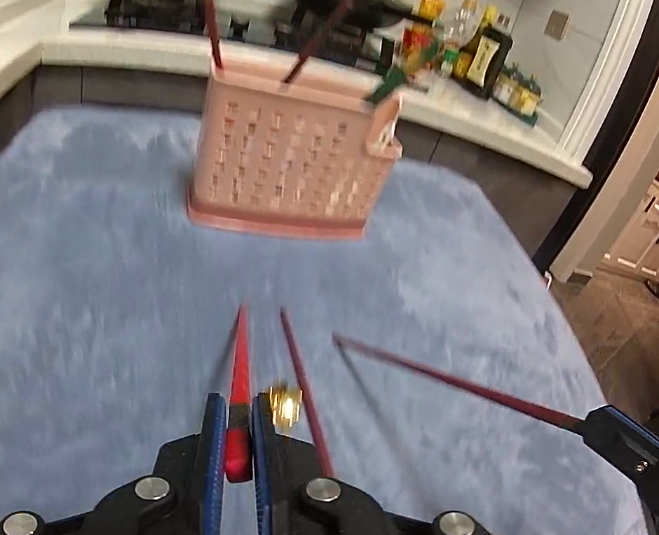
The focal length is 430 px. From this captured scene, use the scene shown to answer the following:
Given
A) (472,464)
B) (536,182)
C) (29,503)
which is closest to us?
(29,503)

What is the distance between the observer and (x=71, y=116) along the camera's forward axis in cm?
46.6

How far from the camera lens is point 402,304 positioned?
0.406 metres

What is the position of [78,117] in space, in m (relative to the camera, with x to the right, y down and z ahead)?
(-0.317, -0.205, 0.469)

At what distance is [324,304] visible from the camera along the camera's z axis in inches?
14.51

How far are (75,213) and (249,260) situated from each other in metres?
0.168

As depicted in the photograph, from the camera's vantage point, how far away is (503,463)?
1.015ft

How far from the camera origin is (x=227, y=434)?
106 millimetres

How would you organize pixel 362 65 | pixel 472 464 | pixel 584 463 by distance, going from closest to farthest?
pixel 472 464 < pixel 584 463 < pixel 362 65

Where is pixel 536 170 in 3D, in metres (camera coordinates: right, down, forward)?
(0.542, -0.248, 1.001)

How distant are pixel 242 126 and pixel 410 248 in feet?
0.777

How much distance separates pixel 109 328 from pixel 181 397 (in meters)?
0.074

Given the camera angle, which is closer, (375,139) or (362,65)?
(375,139)

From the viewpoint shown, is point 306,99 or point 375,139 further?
point 375,139

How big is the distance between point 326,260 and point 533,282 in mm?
310

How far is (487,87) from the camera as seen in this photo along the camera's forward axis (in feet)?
3.685

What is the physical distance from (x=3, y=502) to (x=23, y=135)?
0.429 m

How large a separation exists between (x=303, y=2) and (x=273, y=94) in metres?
0.749

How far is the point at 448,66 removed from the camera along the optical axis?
118.0cm

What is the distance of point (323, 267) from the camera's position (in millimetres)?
404

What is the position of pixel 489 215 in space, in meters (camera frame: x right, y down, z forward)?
(0.253, -0.082, 0.642)

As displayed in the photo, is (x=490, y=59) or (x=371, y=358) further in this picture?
(x=490, y=59)

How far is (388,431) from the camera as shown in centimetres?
29.7
